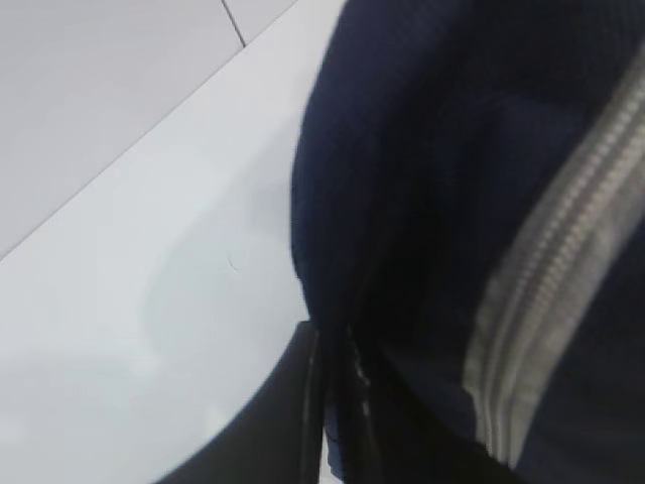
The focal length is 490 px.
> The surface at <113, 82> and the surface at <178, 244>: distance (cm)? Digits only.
11.4
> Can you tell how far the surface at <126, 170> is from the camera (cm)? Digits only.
38.5
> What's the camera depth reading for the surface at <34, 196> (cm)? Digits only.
33.0
